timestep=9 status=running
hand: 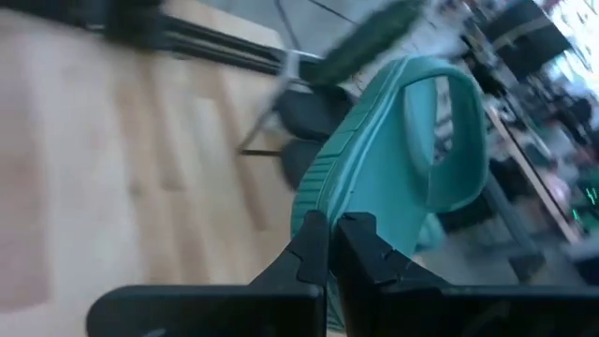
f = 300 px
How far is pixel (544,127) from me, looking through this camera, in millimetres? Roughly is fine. About 2876 mm.
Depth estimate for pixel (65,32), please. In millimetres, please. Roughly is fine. About 459 mm.
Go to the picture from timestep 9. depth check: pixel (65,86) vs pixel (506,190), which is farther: Pixel (506,190).
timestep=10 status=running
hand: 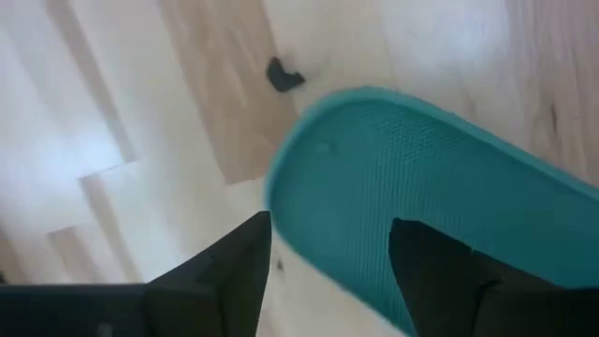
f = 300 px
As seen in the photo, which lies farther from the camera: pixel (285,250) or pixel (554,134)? Pixel (285,250).
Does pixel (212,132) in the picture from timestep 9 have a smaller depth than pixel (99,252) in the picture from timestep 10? No.
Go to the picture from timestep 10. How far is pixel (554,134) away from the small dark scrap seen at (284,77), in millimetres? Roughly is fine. About 111 mm.
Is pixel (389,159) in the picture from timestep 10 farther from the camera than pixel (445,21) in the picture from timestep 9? No.
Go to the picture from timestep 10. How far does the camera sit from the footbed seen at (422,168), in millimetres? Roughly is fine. About 129 mm.
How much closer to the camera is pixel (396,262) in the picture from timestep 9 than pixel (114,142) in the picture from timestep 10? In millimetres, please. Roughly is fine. 92 mm.
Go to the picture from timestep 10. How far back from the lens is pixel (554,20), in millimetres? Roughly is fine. About 109 mm.
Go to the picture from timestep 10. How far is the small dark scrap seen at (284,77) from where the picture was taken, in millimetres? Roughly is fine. About 133 mm.
